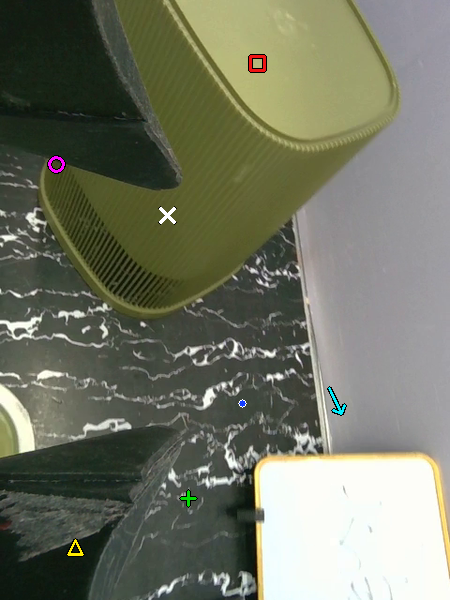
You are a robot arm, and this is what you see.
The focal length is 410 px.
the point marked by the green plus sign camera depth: 450 mm
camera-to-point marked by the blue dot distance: 523 mm
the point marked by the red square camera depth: 273 mm
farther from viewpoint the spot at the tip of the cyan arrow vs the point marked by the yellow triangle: The spot at the tip of the cyan arrow
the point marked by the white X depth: 338 mm
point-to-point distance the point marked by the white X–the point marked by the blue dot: 284 mm
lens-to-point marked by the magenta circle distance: 449 mm
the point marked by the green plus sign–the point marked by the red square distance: 425 mm
